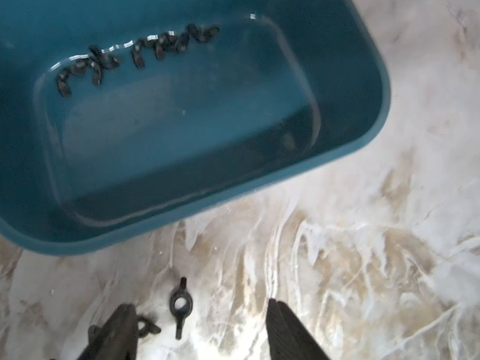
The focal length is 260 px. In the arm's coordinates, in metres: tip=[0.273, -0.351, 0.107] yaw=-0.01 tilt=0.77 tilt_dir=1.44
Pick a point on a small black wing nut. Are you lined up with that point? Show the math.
Small black wing nut: pixel (177, 306)
Spot straight below the gripper: (188, 286)
Gap right in the picture ~ -0.007 m
Gap up in the picture ~ -0.012 m
Picture right, in the arm's axes = (cos(yaw), sin(yaw)) = (cos(-0.01), sin(-0.01)) = (1.000, -0.010)
Picture up, in the arm's axes = (-sin(yaw), cos(yaw)) = (0.010, 1.000)
Move = gap right * picture right + gap up * picture up = -0.007 * (1.000, -0.010) + (-0.012) * (0.010, 1.000) = (-0.007, -0.012) m
New position = tip + move = (0.273, -0.351) + (-0.007, -0.012) = (0.266, -0.363) m
Distance to move = sqrt((-0.007)**2 + (-0.012)**2) = 0.014 m
Lined up (within 0.02 m)? 0.014 < 0.02, so yes
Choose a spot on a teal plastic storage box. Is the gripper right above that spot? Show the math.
Teal plastic storage box: pixel (337, 47)
Spot straight below the gripper: (188, 286)
Gap right in the picture ~ 0.101 m
Gap up in the picture ~ 0.149 m
Picture right, in the arm's axes = (cos(yaw), sin(yaw)) = (cos(-0.01), sin(-0.01)) = (1.000, -0.010)
Picture up, in the arm's axes = (-sin(yaw), cos(yaw)) = (0.010, 1.000)
Move = gap right * picture right + gap up * picture up = 0.101 * (1.000, -0.010) + 0.149 * (0.010, 1.000) = (0.102, 0.148) m
New position = tip + move = (0.273, -0.351) + (0.102, 0.148) = (0.375, -0.203) m
Distance to move = sqrt(0.102**2 + 0.148**2) = 0.180 m
Lined up (within 0.02 m)? 0.180 >= 0.02, so no
